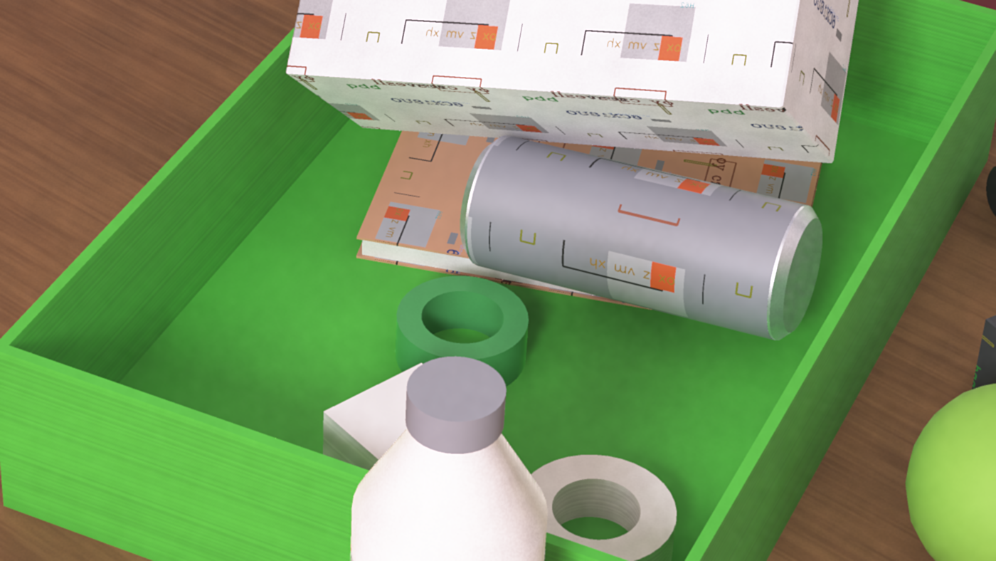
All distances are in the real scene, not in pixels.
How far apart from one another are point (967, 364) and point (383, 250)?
0.782 feet

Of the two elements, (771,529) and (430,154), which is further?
(430,154)

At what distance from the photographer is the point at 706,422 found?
1107 millimetres

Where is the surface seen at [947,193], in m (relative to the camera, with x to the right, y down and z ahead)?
(0.184, -0.036, 1.184)

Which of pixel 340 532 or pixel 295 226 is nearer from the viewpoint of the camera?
pixel 340 532

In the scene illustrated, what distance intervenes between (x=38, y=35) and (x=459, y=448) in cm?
49.8

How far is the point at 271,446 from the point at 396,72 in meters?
0.183

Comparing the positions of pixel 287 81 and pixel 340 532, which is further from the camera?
pixel 287 81

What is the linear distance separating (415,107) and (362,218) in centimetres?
8.1

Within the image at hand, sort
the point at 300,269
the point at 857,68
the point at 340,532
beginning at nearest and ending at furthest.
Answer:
1. the point at 340,532
2. the point at 300,269
3. the point at 857,68

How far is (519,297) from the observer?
1.161 metres

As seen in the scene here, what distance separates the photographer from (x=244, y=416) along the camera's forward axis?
1097 mm

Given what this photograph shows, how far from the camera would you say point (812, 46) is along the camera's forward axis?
1.064 meters

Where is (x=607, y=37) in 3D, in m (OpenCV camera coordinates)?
(0.041, -0.090, 1.067)

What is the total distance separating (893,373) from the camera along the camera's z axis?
44.88 inches

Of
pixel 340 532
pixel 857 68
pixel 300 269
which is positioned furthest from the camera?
pixel 857 68

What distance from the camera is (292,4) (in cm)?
132.4

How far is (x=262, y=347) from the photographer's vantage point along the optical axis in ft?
3.703

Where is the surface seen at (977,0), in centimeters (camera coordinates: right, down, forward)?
(43.6, -25.4, 262.6)

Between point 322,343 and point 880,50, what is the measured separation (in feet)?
0.935

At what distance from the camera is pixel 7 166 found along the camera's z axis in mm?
1218

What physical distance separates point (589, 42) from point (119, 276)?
196mm

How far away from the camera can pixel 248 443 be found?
0.982 meters
